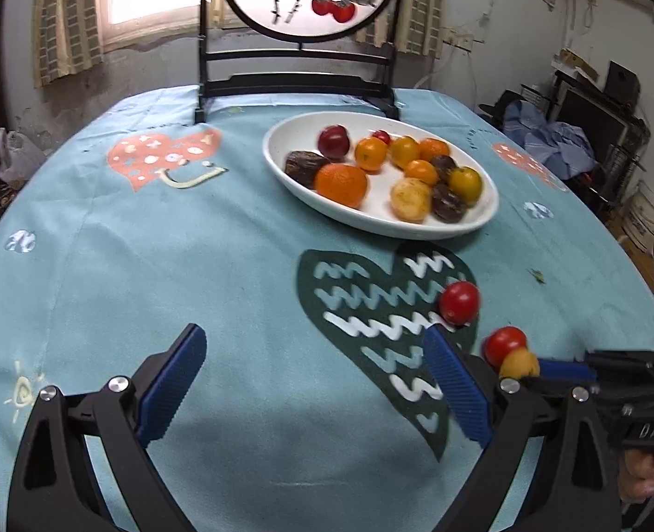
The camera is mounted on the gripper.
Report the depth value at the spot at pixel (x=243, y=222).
Its depth is about 22.6 cm.

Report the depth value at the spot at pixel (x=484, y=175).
Its depth is about 28.8 cm.

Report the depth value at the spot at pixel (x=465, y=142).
Its depth is about 41.3 cm.

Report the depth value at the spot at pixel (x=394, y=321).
Its depth is about 18.4 cm.

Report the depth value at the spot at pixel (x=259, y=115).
Its depth is about 39.1 cm.

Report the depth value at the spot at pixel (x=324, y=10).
Its depth is about 33.3 cm.

